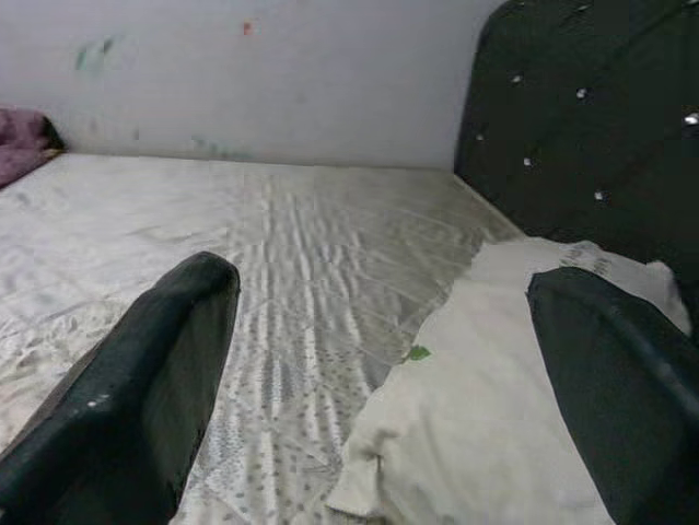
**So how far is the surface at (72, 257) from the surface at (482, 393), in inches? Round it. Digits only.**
29

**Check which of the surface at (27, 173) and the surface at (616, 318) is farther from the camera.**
surface at (27, 173)

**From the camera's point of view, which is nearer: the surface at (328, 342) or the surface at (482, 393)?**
surface at (482, 393)

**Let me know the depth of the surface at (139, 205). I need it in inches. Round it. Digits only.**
40

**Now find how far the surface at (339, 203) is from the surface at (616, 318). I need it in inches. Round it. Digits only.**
43

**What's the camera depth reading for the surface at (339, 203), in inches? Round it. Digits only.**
45

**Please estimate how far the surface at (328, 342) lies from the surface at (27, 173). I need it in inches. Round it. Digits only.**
38

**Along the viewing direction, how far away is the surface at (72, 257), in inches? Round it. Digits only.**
32

